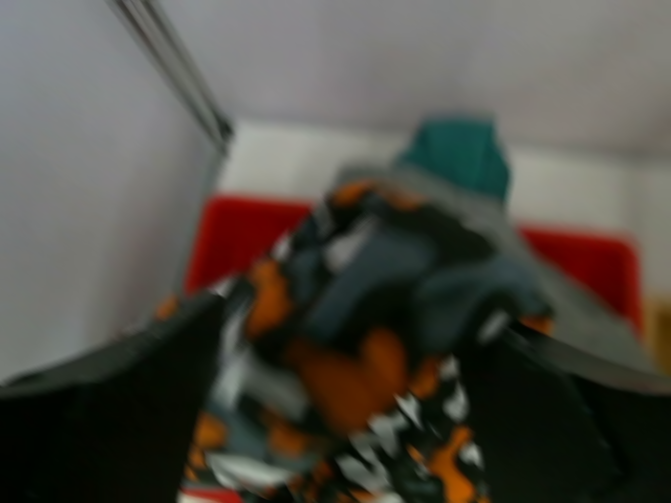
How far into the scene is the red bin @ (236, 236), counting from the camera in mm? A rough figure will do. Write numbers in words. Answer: four hundred seventy-two millimetres
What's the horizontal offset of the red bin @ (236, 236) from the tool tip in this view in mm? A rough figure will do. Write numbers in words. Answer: left by one hundred twelve millimetres
